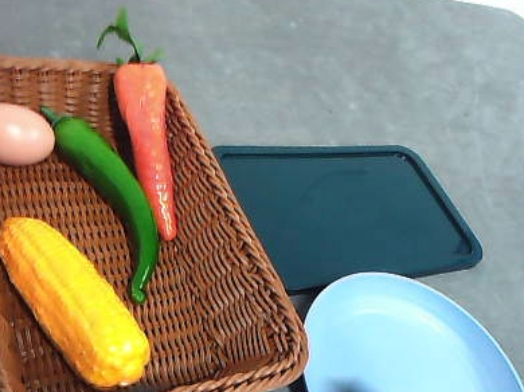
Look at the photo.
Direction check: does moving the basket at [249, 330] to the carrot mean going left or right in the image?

left

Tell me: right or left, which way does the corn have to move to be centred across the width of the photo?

right

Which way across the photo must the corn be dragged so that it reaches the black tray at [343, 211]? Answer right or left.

right

